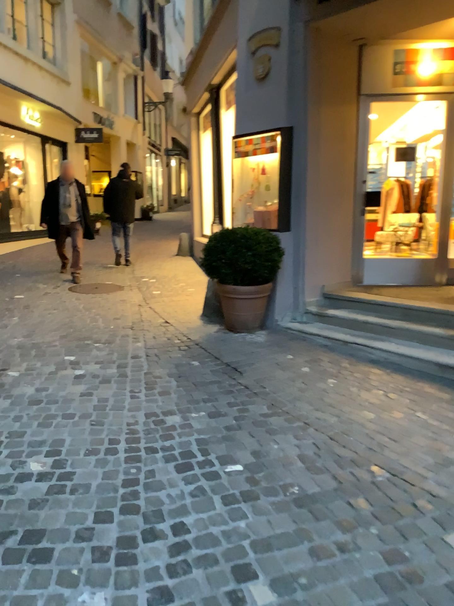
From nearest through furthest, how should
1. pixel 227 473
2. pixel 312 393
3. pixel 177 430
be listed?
pixel 227 473 < pixel 177 430 < pixel 312 393

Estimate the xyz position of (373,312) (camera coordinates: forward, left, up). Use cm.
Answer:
(460, -136, -15)

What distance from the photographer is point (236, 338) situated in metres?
4.57

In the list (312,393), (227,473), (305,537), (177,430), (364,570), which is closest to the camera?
(364,570)

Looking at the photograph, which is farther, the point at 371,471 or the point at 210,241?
the point at 210,241

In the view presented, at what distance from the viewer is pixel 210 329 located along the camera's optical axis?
15.9ft

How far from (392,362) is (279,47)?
3100mm

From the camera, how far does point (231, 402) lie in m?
3.20

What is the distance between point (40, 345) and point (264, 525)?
2828mm

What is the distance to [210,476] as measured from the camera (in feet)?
7.70

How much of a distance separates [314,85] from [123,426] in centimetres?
371

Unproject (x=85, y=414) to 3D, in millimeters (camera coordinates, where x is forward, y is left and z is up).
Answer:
(2955, 834, -697)

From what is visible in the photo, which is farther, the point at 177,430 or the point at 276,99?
the point at 276,99

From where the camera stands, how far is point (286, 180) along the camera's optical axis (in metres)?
4.80

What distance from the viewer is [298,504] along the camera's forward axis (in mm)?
2146

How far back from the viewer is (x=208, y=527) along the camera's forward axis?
6.49ft

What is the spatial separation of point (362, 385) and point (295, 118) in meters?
2.57

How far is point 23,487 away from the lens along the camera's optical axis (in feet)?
7.27

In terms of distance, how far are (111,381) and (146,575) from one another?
1865 millimetres

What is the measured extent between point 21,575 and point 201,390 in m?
1.78

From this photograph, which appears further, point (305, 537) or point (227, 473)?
point (227, 473)

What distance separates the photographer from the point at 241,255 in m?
4.49

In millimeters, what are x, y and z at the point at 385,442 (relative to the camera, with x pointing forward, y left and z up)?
(2713, -866, -794)
